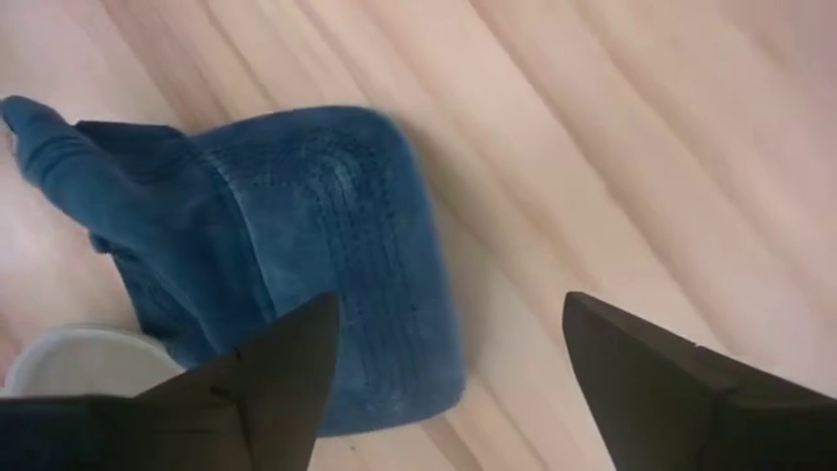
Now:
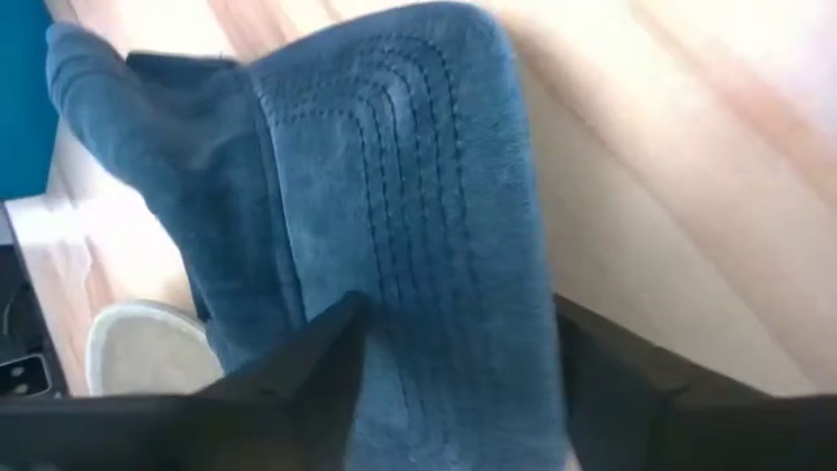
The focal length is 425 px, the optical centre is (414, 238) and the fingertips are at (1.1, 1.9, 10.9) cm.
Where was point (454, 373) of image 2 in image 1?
[398, 344]
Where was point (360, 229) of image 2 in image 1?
[325, 264]
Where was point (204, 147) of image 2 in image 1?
[182, 211]
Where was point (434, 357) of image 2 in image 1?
[384, 337]
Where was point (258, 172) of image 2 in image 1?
[228, 226]
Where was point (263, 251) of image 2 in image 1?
[241, 285]
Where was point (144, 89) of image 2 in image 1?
[118, 163]
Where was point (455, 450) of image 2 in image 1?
[399, 393]
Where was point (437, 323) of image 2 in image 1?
[384, 316]
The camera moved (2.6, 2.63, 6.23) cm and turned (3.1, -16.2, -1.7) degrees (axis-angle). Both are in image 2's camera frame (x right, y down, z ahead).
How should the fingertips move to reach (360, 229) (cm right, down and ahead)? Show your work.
In image 1: (325, 264)
Lens distortion: small
Corrected for the turn = (325, 264) rotated by (-3.1, 16.2, 1.7) degrees = (445, 286)
Shift in x = 445 - 360 = 85 px
Pixels from centre = 445 - 414 = 31 px
Depth = (focal length · move right - pixels from centre · move ahead) / shift = (425 · 2.6 - 31 · 6.23) / 85 = (1105 - 193.13) / 85 = 911.87 / 85 = 10.7 cm
Right of the camera = (x - centre x) · depth / focal length = (360 - 414) · 10.7 / 425 = -1.4 cm
Down from the camera = (y - centre y) · depth / focal length = (229 - 238) · 10.7 / 425 = -0.2 cm
From the fingertips = (right, down, depth) - fingertips = (-1.4, -0.2, 10.7) - (1.1, 1.9, 10.9) = (-2.5, -2.1, -0.2) cm
Between the fingers? no
